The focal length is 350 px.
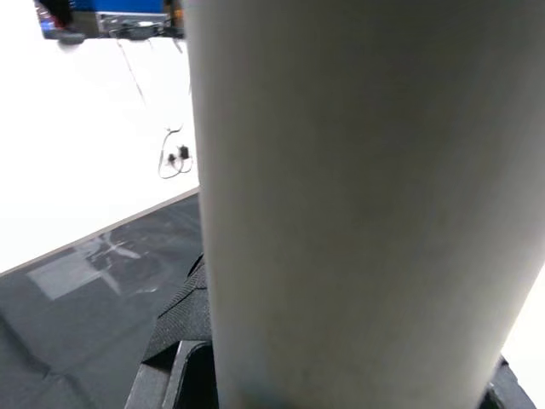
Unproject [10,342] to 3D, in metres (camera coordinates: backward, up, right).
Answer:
(-0.271, -0.113, -0.207)

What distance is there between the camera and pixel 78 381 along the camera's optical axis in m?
0.25

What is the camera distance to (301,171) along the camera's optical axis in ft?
0.13

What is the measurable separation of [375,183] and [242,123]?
0.02 meters

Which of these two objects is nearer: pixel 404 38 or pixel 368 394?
pixel 404 38

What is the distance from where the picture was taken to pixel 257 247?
1.84 inches

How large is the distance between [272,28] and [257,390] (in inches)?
2.19

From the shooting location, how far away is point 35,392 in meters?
0.24

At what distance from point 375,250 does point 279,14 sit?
0.03 metres

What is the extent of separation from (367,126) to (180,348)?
0.05m

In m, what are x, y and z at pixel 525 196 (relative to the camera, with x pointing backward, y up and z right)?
(-0.041, 0.000, 0.030)

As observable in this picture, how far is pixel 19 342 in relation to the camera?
272 millimetres

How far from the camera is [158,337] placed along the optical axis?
0.07m

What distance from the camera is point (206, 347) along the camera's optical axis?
64 mm

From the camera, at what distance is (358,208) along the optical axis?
0.130ft

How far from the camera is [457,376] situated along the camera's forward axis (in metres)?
0.05

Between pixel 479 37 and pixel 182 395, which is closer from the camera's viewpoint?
pixel 479 37

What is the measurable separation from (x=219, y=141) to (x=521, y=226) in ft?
0.13

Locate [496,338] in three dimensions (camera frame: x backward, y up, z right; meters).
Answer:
(-0.052, -0.021, 0.034)

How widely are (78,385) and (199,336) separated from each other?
244 mm

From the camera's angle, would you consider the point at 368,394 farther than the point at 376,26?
Yes
